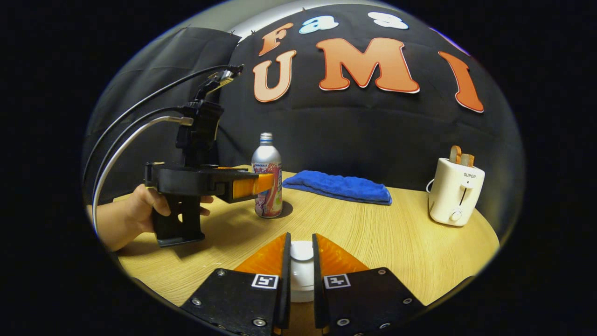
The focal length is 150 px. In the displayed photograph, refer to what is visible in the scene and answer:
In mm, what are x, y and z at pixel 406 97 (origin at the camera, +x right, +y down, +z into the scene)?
(347, -272, 329)

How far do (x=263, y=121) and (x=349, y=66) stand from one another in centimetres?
48.8

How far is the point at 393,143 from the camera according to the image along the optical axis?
416 millimetres

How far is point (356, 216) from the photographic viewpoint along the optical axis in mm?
317

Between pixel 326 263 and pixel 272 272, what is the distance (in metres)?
0.04

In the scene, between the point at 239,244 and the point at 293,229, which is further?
the point at 293,229

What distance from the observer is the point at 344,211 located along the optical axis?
34.4 cm

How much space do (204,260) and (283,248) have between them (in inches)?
6.40

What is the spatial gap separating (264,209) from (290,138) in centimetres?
42.0

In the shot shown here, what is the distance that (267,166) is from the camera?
0.863 ft

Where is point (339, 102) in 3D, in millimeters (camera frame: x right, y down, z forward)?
(145, -283, 472)

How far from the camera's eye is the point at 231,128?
82.2cm

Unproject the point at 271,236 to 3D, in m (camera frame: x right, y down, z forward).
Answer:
(-0.052, 0.134, 0.246)

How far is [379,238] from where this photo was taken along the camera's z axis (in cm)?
22.5

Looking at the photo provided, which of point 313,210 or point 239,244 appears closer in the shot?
point 239,244

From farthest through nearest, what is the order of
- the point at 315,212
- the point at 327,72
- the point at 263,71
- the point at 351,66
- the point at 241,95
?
1. the point at 241,95
2. the point at 263,71
3. the point at 327,72
4. the point at 351,66
5. the point at 315,212

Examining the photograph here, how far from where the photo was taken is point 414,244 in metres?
0.18

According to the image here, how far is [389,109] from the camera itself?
0.38 metres

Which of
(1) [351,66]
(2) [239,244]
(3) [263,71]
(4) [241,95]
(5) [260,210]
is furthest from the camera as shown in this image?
(4) [241,95]

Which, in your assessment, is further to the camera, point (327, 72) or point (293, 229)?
point (327, 72)

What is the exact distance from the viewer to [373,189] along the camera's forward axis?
0.41 m

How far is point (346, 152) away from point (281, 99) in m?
0.39

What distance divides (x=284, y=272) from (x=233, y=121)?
0.92 metres
